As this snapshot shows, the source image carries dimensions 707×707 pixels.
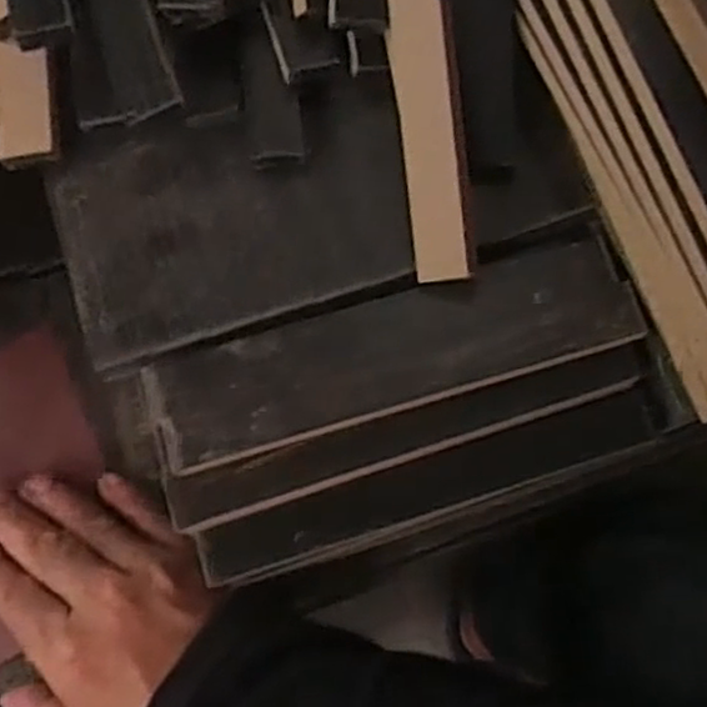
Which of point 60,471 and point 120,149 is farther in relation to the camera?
point 60,471

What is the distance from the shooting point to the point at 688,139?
0.239m

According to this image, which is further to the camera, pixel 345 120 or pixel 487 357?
pixel 345 120

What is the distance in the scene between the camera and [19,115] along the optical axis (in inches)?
13.19

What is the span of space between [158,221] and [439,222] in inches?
4.28

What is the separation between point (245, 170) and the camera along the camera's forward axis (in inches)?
13.18

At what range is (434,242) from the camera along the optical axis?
30.5 centimetres

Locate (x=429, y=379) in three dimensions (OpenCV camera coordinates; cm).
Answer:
(2.7, 0.9, 30.5)

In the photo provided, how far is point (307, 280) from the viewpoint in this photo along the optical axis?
320 mm

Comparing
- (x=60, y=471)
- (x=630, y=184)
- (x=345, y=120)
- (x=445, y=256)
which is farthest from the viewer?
(x=60, y=471)

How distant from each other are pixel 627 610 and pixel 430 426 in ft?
0.514

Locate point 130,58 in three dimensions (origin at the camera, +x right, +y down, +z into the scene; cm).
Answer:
(-8.5, -11.4, 33.7)

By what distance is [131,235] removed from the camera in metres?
0.333

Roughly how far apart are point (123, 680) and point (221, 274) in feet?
0.489

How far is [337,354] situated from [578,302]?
0.292 ft

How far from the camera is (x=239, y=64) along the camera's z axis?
0.349 m

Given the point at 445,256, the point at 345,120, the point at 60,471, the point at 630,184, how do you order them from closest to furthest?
1. the point at 630,184
2. the point at 445,256
3. the point at 345,120
4. the point at 60,471

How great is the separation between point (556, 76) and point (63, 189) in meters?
0.191

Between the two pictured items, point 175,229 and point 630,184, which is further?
point 175,229

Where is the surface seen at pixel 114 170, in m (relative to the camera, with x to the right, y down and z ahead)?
(-0.093, -0.071, 0.343)

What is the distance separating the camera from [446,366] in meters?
0.305

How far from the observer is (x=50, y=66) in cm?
33.7

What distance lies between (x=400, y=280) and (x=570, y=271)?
0.206 feet
